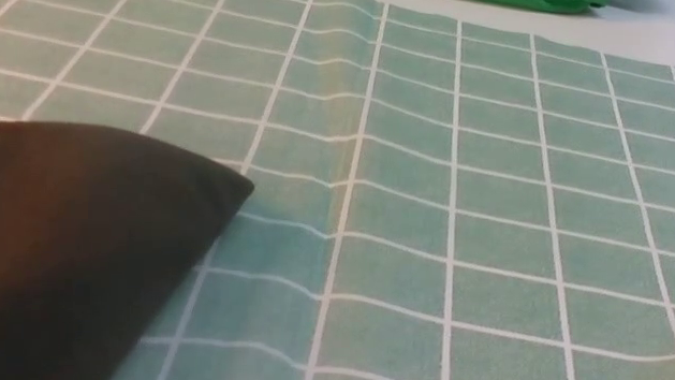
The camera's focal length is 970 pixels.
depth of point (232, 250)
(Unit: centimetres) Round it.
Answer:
The camera is 36 centimetres from point (232, 250).
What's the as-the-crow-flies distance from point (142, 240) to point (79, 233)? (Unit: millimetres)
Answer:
Just about 19 millimetres.
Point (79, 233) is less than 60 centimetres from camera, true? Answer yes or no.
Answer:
yes
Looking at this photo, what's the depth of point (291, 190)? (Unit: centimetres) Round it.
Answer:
Its depth is about 40 centimetres.
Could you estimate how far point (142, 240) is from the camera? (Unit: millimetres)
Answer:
Its depth is about 324 millimetres.
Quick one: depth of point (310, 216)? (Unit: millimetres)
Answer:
Depth: 386 millimetres.
